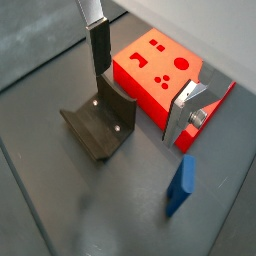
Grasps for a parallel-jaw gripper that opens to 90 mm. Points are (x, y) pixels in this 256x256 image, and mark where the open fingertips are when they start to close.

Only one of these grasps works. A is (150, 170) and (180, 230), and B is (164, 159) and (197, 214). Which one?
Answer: B

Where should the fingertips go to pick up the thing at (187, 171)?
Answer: [[167, 180], [194, 188]]

